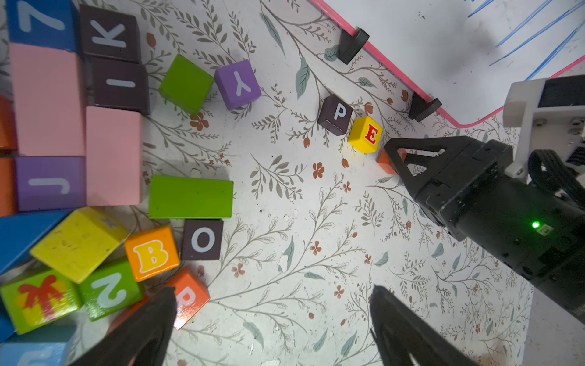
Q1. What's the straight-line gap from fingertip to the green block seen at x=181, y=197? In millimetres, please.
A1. The Euclidean distance from the gripper fingertips to the green block seen at x=181, y=197 is 103 millimetres.

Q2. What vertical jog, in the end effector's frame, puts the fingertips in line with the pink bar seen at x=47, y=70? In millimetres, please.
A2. The TCP, moving up or down in the gripper's frame to center on the pink bar seen at x=47, y=70, needs to go 89 millimetres up.

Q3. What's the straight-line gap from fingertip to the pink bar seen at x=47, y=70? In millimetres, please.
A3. The Euclidean distance from the gripper fingertips to the pink bar seen at x=47, y=70 is 182 millimetres.

